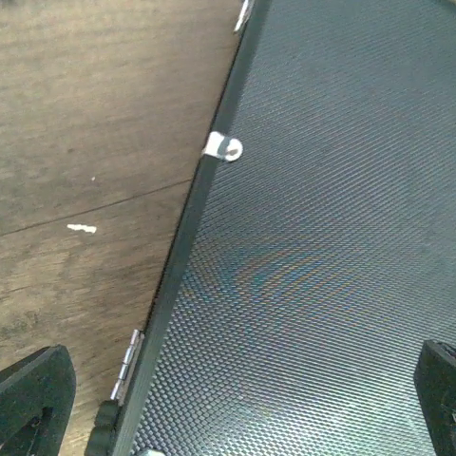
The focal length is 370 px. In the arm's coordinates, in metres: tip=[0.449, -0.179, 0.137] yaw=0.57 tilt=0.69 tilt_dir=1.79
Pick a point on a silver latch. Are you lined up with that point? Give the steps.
Silver latch: pixel (225, 147)
Going straight down, the gripper lands at: (203, 344)
Offset right in the picture: about 0.009 m
Offset up in the picture: about 0.088 m
Picture right, in the arm's axes = (cos(yaw), sin(yaw)) = (cos(0.57), sin(0.57)) = (0.842, 0.540)
Picture up, in the arm's axes = (-sin(yaw), cos(yaw)) = (-0.540, 0.842)
Move = offset right * picture right + offset up * picture up = 0.009 * (0.842, 0.540) + 0.088 * (-0.540, 0.842) = (-0.040, 0.079) m
Target = tip + move = (0.449, -0.179) + (-0.040, 0.079) = (0.409, -0.100) m
Length of the move = sqrt((-0.040)^2 + 0.079^2) = 0.089 m
Lined up (within 0.02 m)? 0.089 >= 0.02, so no
